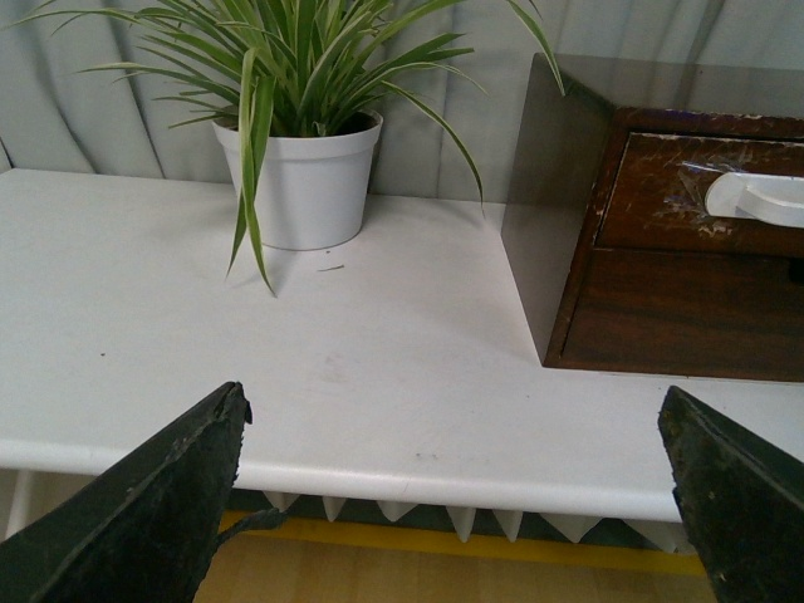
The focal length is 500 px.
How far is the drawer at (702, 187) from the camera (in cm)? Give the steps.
Physical span ~ 8.0 cm
Edge pixels: (699, 252), (705, 136)
Span in pixels = sqrt((705 - 699)**2 + (252 - 136)**2) = 116 px
Distance from the camera = focal length * physical span / span in pixels = 500 * 8.0 / 116 = 34.5 cm
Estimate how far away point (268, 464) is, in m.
0.321
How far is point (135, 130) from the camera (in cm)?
66.9
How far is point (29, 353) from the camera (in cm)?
39.4
